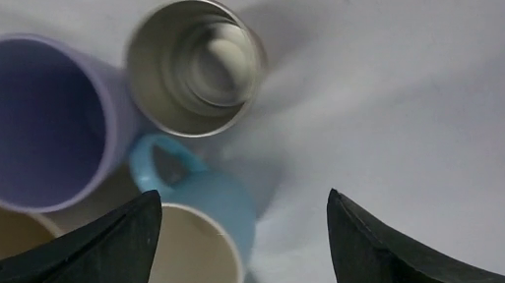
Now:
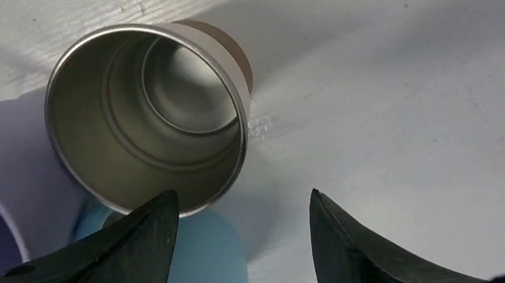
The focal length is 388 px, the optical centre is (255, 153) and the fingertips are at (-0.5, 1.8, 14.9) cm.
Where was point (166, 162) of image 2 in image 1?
[196, 112]
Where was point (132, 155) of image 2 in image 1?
[173, 105]
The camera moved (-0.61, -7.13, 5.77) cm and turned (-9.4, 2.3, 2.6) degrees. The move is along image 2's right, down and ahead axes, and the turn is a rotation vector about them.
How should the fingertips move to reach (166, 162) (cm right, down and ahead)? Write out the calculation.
Same point in image 1: (196, 112)
Lens distortion: small
With the camera's turn undone = (196, 112) rotated by (9.4, -2.3, -2.6) degrees = (174, 49)
Disparity in y = 49 − 162 = -113 px
Pixels from centre = 49 − 153 = -104 px
Depth = (focal length × move down − pixels from centre × move ahead) / disparity = (388 × (-7.13) − (-104) × 5.77) / (-113) = (-2766.44 − (-600.08)) / (-113) = -2166.36 / (-113) = 19.2 cm
Right of the camera = (x − centre x) × depth / focal length = (166 − 255) × 19.2 / 388 = -4.4 cm
Down from the camera = (y − centre y) × depth / focal length = (162 − 153) × 19.2 / 388 = 0.4 cm
From the fingertips = (right, down, depth) − fingertips = (-4.4, 0.4, 19.2) − (-0.5, 1.8, 14.9) = (-3.9, -1.4, 4.3) cm
Between the fingers? no
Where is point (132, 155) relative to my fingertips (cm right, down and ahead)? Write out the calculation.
Same point in image 1: (173, 105)
Lens distortion: small
With the camera's turn undone = (173, 105) rotated by (9.4, -2.3, -2.6) degrees = (150, 42)
Disparity in y = 42 − 155 = -113 px
Pixels from centre = 42 − 153 = -111 px
Depth = (focal length × move down − pixels from centre × move ahead) / disparity = (388 × (-7.13) − (-111) × 5.77) / (-113) = (-2766.44 − (-640.47)) / (-113) = -2125.97 / (-113) = 18.8 cm
Right of the camera = (x − centre x) × depth / focal length = (132 − 255) × 18.8 / 388 = -6.0 cm
Down from the camera = (y − centre y) × depth / focal length = (155 − 153) × 18.8 / 388 = 0.1 cm
From the fingertips = (right, down, depth) − fingertips = (-6.0, 0.1, 18.8) − (-0.5, 1.8, 14.9) = (-5.5, -1.7, 3.9) cm
Between the fingers? no
